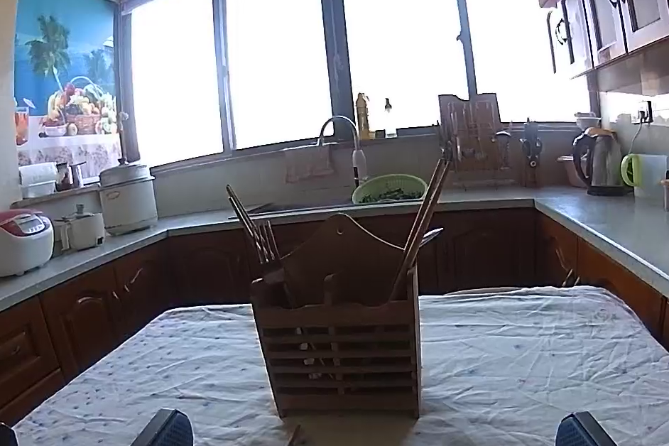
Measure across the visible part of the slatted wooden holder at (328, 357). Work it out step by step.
True size ≈ 14.6 cm
Edges: (263, 355), (420, 342)
Size in the image = sqrt((420 - 263)^2 + (355 - 342)^2) = 158 px
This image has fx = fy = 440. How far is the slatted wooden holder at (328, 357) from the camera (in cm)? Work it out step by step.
Distance from the camera = focal length * true size / size in the image = 440 * 14.6 / 158 = 40.7 cm
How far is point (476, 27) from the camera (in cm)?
191.6
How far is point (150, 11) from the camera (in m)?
2.059
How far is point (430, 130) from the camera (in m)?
1.937
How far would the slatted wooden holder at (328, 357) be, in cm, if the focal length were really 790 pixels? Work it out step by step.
Distance from the camera = focal length * true size / size in the image = 790 * 14.6 / 158 = 73.0 cm
